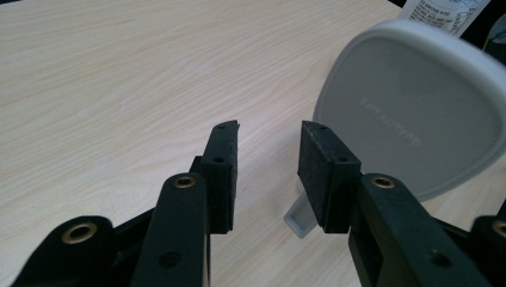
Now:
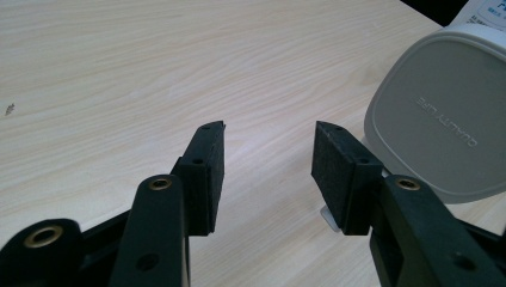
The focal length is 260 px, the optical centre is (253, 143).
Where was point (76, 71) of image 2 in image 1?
[16, 93]
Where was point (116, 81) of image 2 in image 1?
[62, 100]
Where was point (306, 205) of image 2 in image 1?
[272, 210]
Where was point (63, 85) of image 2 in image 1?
[1, 110]
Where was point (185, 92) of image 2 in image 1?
[139, 104]
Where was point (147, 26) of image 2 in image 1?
[94, 36]
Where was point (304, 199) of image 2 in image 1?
[270, 204]
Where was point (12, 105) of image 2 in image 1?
out of view
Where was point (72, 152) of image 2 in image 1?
[14, 185]
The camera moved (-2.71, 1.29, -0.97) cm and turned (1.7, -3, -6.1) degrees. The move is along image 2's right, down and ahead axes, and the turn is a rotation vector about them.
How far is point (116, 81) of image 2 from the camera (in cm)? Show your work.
Match in image 1: (62, 100)
Lens distortion: small
With the camera's turn undone = (62, 100) rotated by (-1.7, 3, 6.1) degrees = (88, 91)
Disparity in x = 88 - 116 = -28 px
Pixels from centre = 88 - 253 = -165 px
Depth = (focal length · move right - pixels from centre · move ahead) / disparity = (260 · (-2.71) - (-165) · (-0.97)) / (-28) = (-704.6 - 160.05) / (-28) = -864.65 / (-28) = 30.9 cm
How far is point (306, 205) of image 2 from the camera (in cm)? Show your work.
Match in image 1: (272, 210)
Lens distortion: small
With the camera's turn undone = (272, 210) rotated by (-1.7, 3, 6.1) degrees = (278, 221)
Disparity in x = 278 - 306 = -28 px
Pixels from centre = 278 - 253 = 25 px
Depth = (focal length · move right - pixels from centre · move ahead) / disparity = (260 · (-2.71) - 25 · (-0.97)) / (-28) = (-704.6 - (-24.25)) / (-28) = -680.35 / (-28) = 24.3 cm
